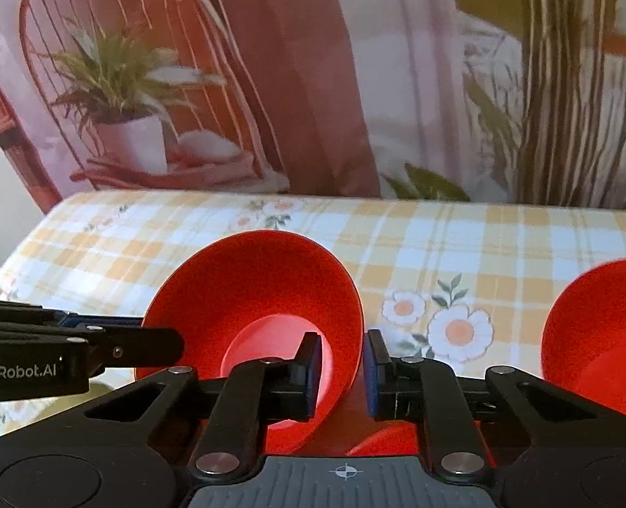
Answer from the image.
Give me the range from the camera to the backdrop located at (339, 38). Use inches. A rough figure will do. About 13 in
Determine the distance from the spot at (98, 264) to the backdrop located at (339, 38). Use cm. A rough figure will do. About 32 cm
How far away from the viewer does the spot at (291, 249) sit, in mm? About 188 mm
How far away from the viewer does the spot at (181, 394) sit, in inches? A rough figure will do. About 3 in
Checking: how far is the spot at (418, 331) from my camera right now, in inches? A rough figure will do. About 10 in
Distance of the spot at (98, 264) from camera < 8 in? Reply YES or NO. NO
